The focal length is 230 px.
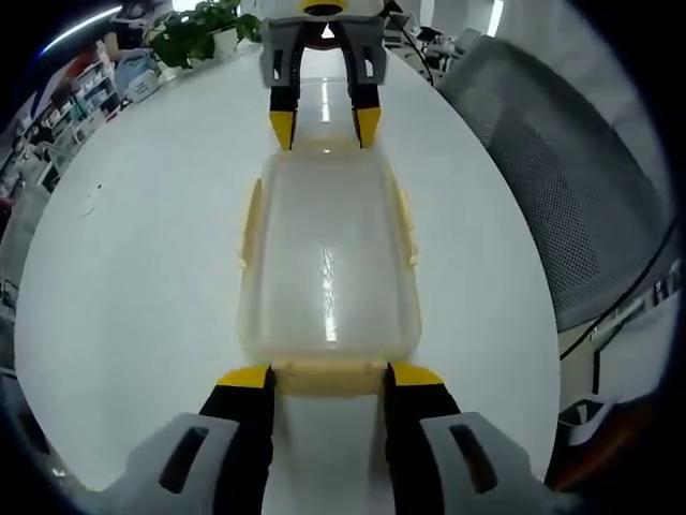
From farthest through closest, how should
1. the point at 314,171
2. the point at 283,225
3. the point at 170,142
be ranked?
1. the point at 170,142
2. the point at 314,171
3. the point at 283,225

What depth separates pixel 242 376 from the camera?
0.087 m

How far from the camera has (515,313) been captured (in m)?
0.135

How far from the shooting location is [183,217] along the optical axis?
0.167 metres

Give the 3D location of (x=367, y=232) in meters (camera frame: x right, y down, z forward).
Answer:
(0.020, -0.020, 0.161)

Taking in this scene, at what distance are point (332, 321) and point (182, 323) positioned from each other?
0.352 ft

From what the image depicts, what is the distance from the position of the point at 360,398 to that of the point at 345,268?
0.083 meters

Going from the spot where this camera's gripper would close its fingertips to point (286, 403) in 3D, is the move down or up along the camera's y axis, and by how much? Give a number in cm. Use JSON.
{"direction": "down", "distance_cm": 3.4}

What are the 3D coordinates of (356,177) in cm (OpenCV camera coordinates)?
(1.4, -7.0, 18.3)

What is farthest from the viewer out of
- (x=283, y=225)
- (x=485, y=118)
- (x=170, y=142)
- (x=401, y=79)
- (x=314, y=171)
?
(x=401, y=79)

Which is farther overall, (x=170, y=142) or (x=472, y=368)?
(x=170, y=142)

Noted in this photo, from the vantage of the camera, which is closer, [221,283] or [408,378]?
[408,378]

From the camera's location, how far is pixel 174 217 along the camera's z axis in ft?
0.547

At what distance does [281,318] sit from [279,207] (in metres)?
0.084

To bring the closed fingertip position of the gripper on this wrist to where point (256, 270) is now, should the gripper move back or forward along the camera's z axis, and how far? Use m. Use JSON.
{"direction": "forward", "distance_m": 0.023}

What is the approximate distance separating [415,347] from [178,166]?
0.290 metres

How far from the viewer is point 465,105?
286 millimetres

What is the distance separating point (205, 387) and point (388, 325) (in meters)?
0.127

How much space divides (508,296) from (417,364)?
0.309 feet

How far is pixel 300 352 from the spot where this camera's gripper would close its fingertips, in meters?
0.020

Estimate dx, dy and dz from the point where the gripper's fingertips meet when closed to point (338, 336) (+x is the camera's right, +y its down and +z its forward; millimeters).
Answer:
(2, -5, 6)

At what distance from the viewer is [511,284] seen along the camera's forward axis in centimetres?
14.5

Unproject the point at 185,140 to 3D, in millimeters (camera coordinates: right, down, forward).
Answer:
(-205, -161, 222)

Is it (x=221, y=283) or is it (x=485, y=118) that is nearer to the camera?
(x=221, y=283)

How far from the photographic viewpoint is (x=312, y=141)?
205mm

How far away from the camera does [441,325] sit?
5.25 inches

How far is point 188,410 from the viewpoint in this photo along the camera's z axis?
0.103 meters
